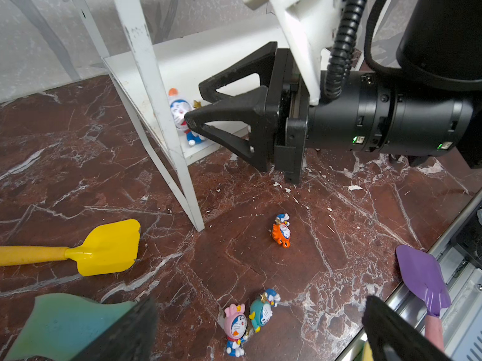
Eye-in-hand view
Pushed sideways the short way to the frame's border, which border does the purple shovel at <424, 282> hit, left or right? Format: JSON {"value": "right"}
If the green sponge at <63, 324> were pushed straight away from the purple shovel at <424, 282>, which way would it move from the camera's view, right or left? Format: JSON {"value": "left"}
